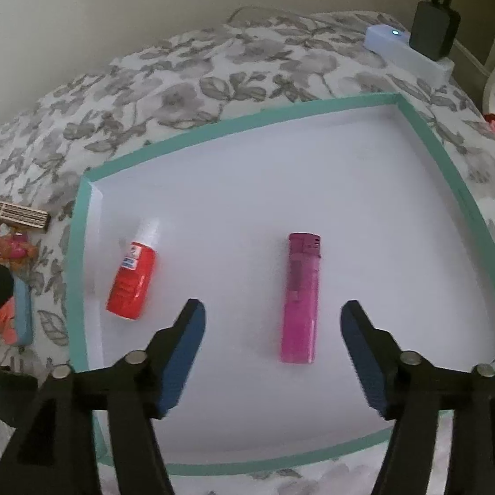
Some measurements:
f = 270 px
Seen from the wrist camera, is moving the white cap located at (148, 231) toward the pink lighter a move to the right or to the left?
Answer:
right
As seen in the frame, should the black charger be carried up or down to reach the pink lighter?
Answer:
down
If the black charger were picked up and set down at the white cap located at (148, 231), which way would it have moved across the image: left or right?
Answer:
left
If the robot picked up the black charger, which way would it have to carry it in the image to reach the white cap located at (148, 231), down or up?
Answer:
down
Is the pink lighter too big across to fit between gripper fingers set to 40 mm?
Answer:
No
